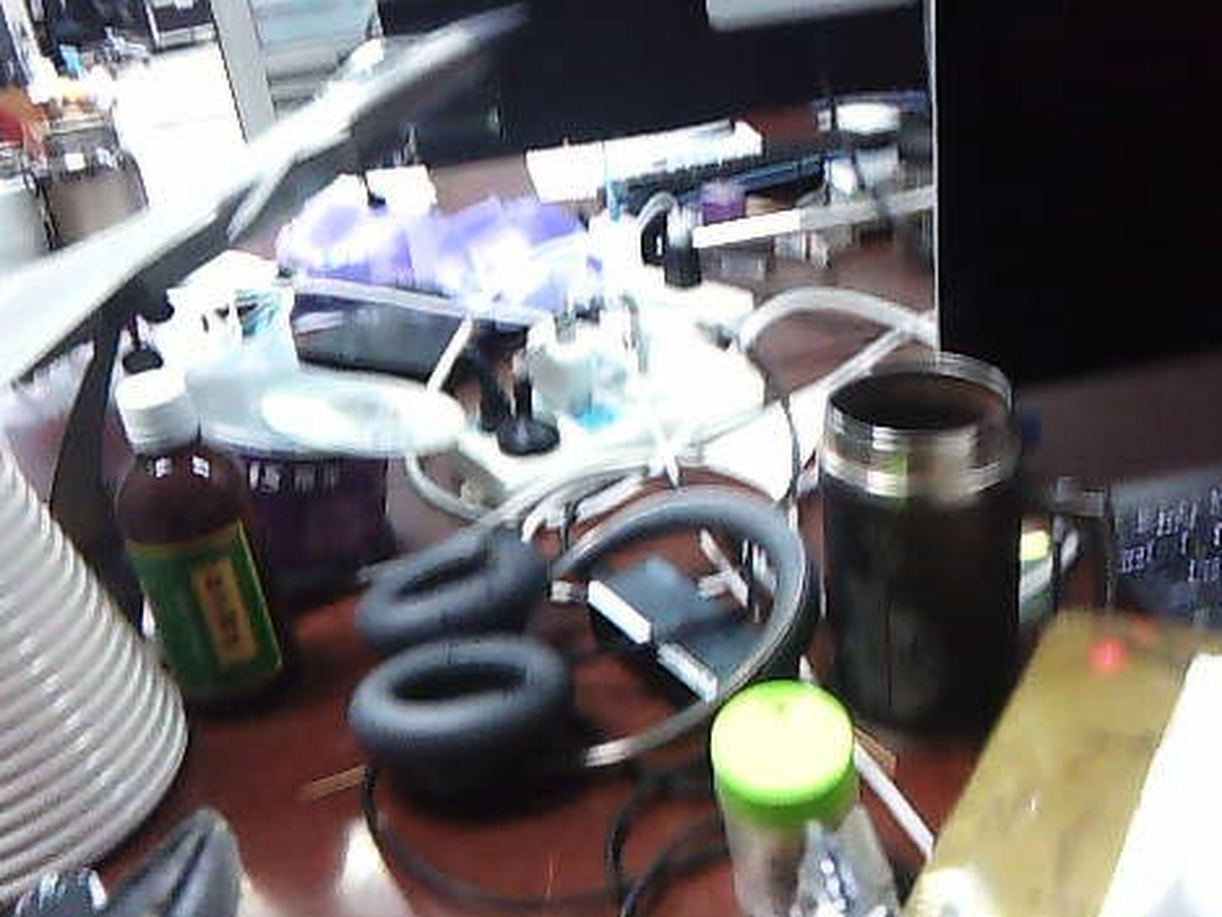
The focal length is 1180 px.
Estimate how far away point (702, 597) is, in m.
0.586
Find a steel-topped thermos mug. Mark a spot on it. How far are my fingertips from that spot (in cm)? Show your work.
Where the fingertips would meet: pixel (508, 850), depth: about 9.6 cm
Steel-topped thermos mug: pixel (921, 457), depth: about 46.0 cm
Forward = object depth - fingertip depth = 46.0 - 9.6 = 36.4 cm
Right of the fingertips: about 12.6 cm
Down from the fingertips: about -1.1 cm
Straight-line distance = sqrt(forward^2 + right^2 + down^2) = sqrt(36.4^2 + 12.6^2 + (-1.1)^2) = 38.5 cm
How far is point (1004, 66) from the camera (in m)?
0.467
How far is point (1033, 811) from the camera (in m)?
0.361
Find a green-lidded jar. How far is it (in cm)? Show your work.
Pixel: (780, 743)
Edge pixels: (779, 680), (792, 901)
Size in the image = sqrt((792 - 779)^2 + (901 - 680)^2) = 221 px
True size: about 7.7 cm
Depth = focal length * true size / size in the image = 1180 * 7.7 / 221 = 41.1 cm
